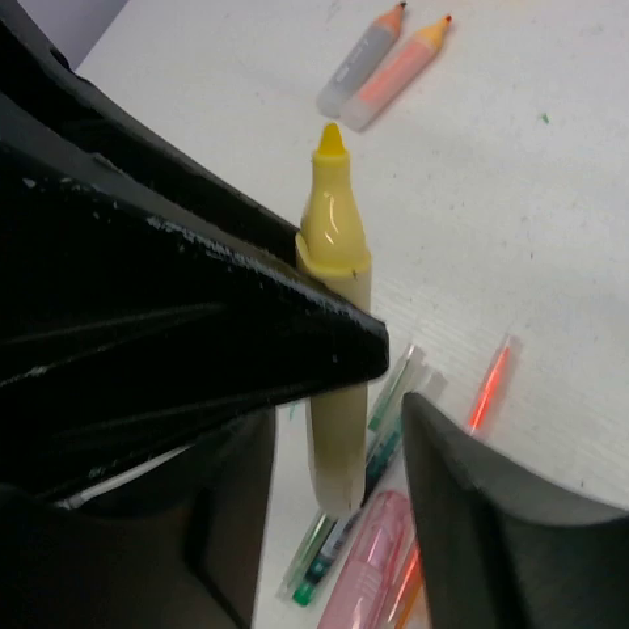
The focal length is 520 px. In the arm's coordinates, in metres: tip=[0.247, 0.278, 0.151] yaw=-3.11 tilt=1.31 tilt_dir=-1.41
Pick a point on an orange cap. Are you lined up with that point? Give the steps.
Orange cap: at (391, 20)
Going straight down, the gripper lands at: (337, 384)
Offset right in the image ≈ -0.014 m, ignoring height (the point only appears right of the landing spot because of the viewpoint)
Offset up in the image ≈ 0.312 m
Image right, in the arm's axes = (cos(yaw), sin(yaw)) = (cos(-3.11), sin(-3.11)) = (-1.000, -0.032)
Image up, in the arm's axes = (-sin(yaw), cos(yaw)) = (0.032, -1.000)
Move = offset right * image right + offset up * image up = -0.014 * (-1.000, -0.032) + 0.312 * (0.032, -1.000) = (0.024, -0.312) m
Target = tip + move = (0.247, 0.278) + (0.024, -0.312) = (0.271, -0.034) m
Length of the move = sqrt(0.024^2 + (-0.312)^2) = 0.313 m
Lined up (within 0.02 m)? 0.313 >= 0.02, so no
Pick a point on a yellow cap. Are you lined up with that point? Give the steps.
Yellow cap: at (431, 33)
Going straight down, the gripper lands at: (337, 384)
Offset right in the image ≈ 0.014 m
Offset up in the image ≈ 0.285 m
Image right, in the arm's axes = (cos(yaw), sin(yaw)) = (cos(-3.11), sin(-3.11)) = (-1.000, -0.032)
Image up, in the arm's axes = (-sin(yaw), cos(yaw)) = (0.032, -1.000)
Move = offset right * image right + offset up * image up = 0.014 * (-1.000, -0.032) + 0.285 * (0.032, -1.000) = (-0.005, -0.285) m
Target = tip + move = (0.247, 0.278) + (-0.005, -0.285) = (0.242, -0.007) m
Length of the move = sqrt((-0.005)^2 + (-0.285)^2) = 0.285 m
Lined up (within 0.02 m)? 0.285 >= 0.02, so no
